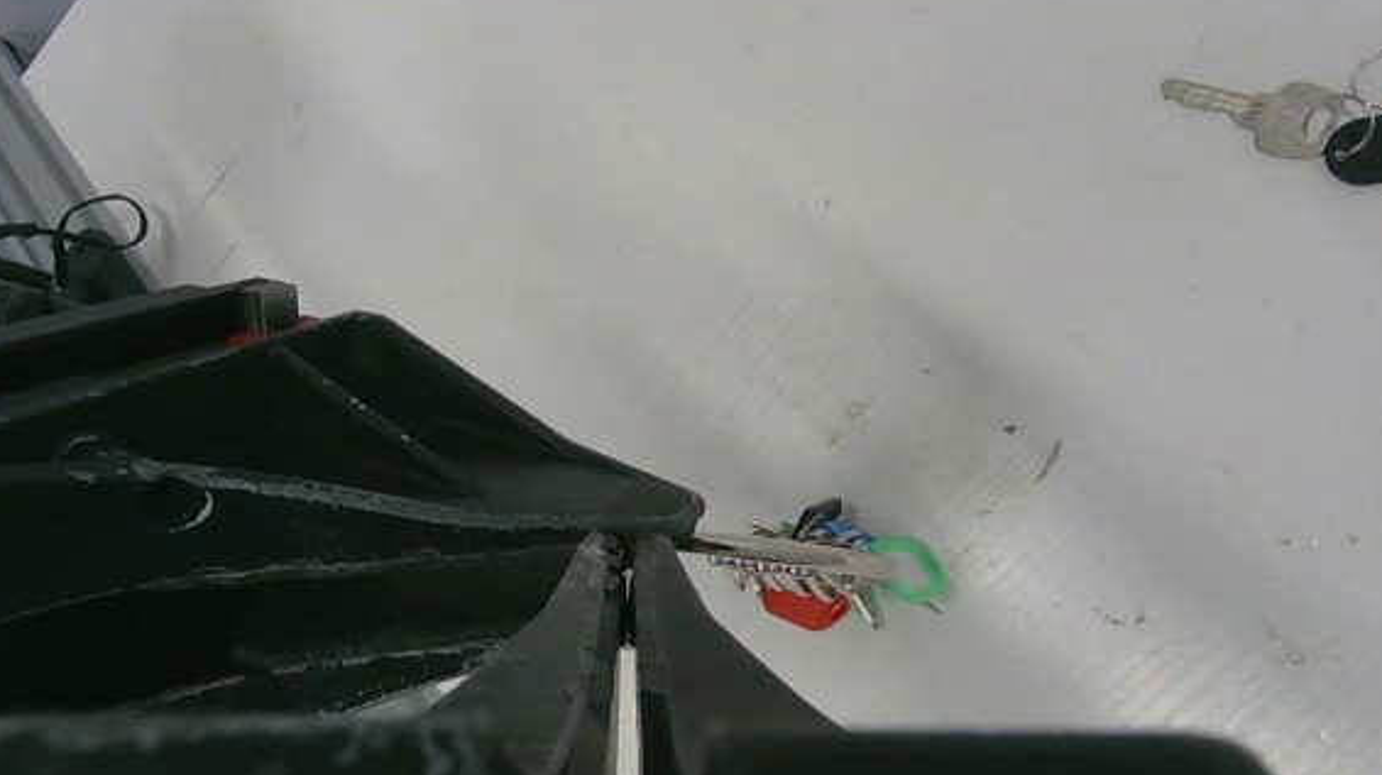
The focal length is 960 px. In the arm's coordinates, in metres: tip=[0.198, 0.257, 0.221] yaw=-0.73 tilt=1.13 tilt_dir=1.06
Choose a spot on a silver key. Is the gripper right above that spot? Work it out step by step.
Silver key: pixel (1280, 116)
Where the gripper would land: (878, 598)
Offset right in the picture ≈ 0.136 m
Offset up in the picture ≈ 0.153 m
Picture right, in the arm's axes = (cos(yaw), sin(yaw)) = (cos(-0.73), sin(-0.73)) = (0.745, -0.667)
Picture up, in the arm's axes = (-sin(yaw), cos(yaw)) = (0.667, 0.745)
Move = offset right × picture right + offset up × picture up = 0.136 × (0.745, -0.667) + 0.153 × (0.667, 0.745) = (0.203, 0.023) m
Goal = tip + move = (0.198, 0.257) + (0.203, 0.023) = (0.401, 0.280) m
Distance to move = √(0.203² + 0.023²) = 0.204 m
Lined up (within 0.02 m)? 0.204 ≥ 0.02, so no
